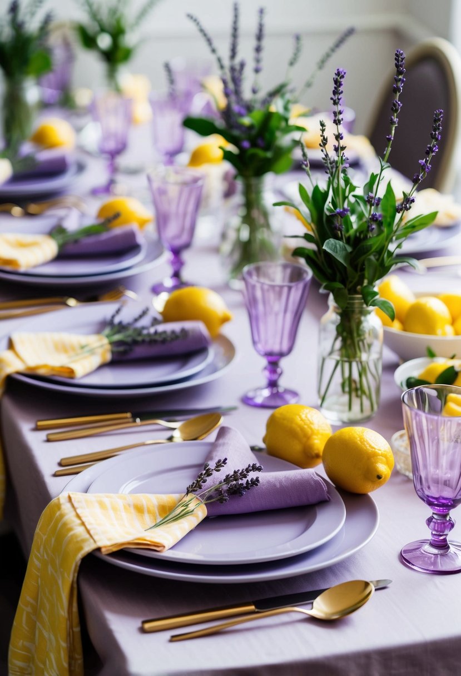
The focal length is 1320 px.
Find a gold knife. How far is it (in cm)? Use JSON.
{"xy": [240, 609], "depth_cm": 113.5}
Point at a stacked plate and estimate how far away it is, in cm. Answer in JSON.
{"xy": [232, 533], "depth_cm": 122.8}
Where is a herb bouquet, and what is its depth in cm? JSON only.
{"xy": [356, 261], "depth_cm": 140.7}
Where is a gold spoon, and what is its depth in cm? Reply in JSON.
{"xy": [320, 609], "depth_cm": 113.9}
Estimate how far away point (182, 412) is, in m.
1.50
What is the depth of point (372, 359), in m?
1.48
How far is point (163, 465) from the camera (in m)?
1.34
